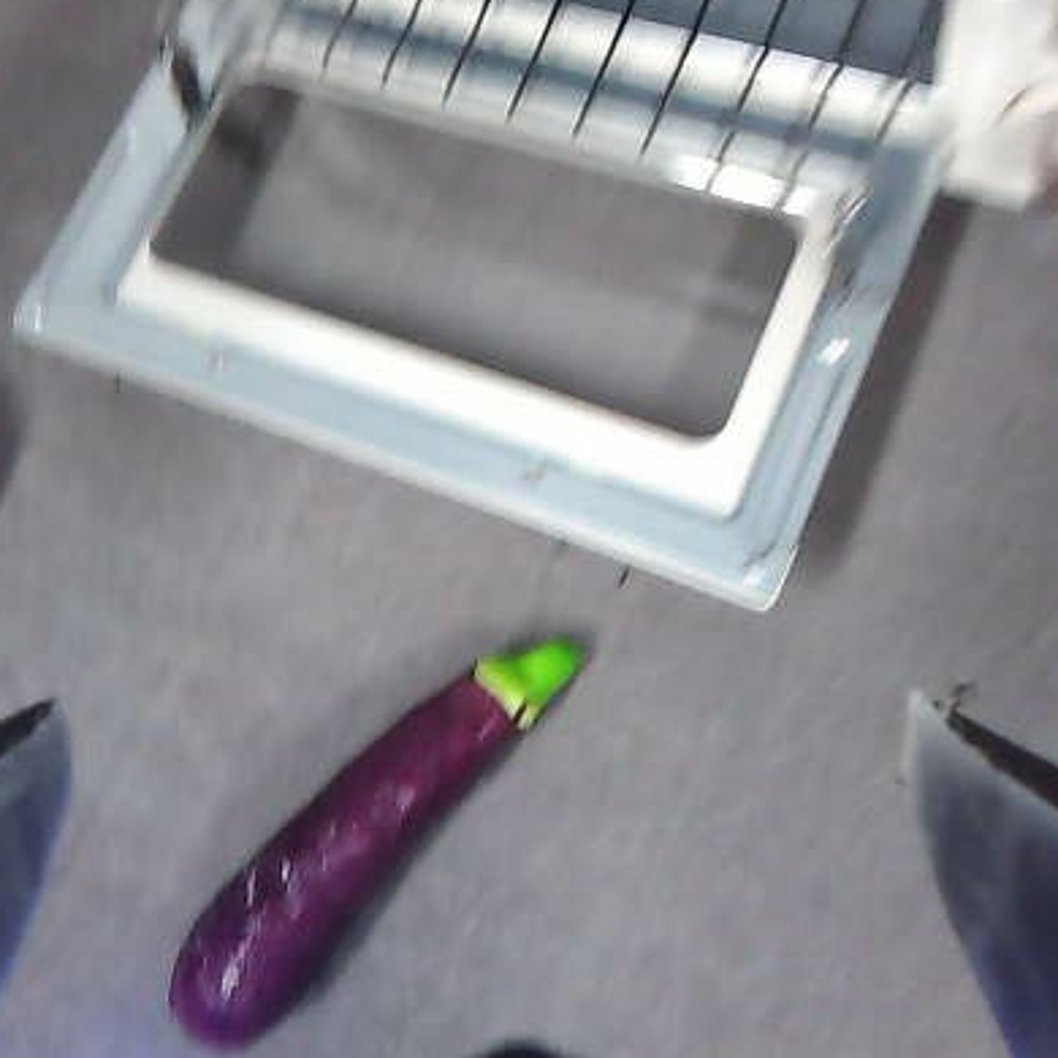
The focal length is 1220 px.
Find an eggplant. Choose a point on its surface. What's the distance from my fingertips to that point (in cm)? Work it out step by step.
Where the fingertips would meet: pixel (502, 734), depth ≈ 13.4 cm
Eggplant: pixel (280, 915), depth ≈ 39.0 cm
Ahead = object depth − fingertip depth = 39.0 − 13.4 = 25.6 cm
Right of the fingertips ≈ -7.1 cm
Down from the fingertips ≈ 10.7 cm
Total distance = √(ahead² + right² + down²) = √(25.6² + (-7.1)² + 10.7²) = 28.6 cm
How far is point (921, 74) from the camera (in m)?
0.39
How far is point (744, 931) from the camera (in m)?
0.39
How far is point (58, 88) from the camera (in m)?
0.53
